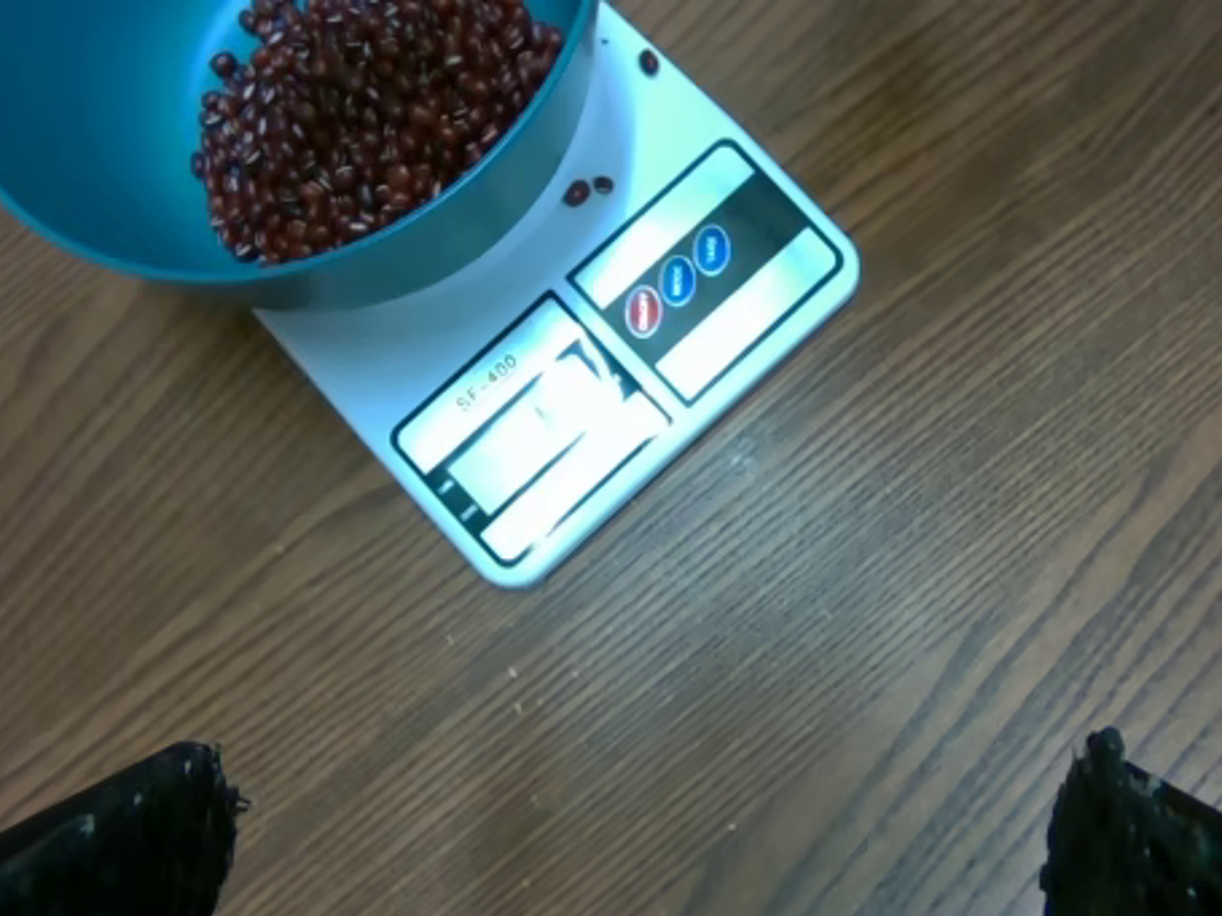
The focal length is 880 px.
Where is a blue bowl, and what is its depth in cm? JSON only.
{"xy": [71, 79], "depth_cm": 23.7}
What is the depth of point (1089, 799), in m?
0.090
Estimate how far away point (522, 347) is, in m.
0.266
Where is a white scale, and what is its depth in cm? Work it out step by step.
Pixel: (535, 377)
Edge pixels: (383, 461), (746, 137)
Apparent size = √((746 - 383)² + (461 - 137)²) = 487 px
Physical size ≈ 15.0 cm
Distance from the camera = focal length × physical size / apparent size = 880 × 15.0 / 487 = 27.1 cm
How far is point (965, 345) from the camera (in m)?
0.276
